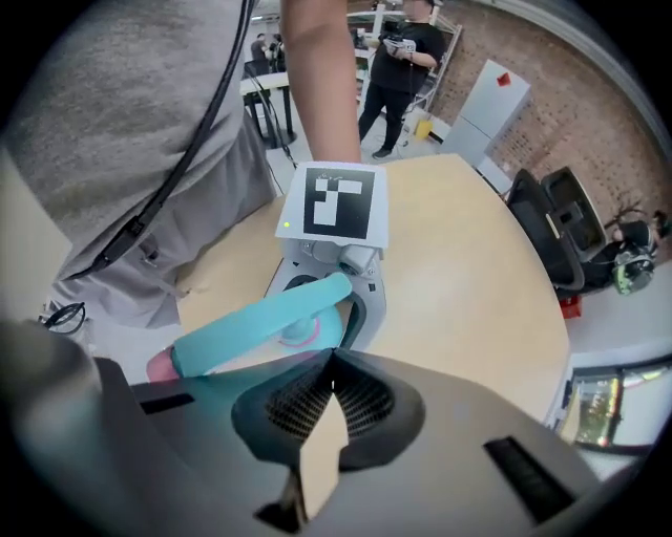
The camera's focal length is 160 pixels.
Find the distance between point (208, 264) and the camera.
Its depth is about 27.6 cm.
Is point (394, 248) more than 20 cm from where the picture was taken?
yes
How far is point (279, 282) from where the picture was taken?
16.6 cm, roughly.
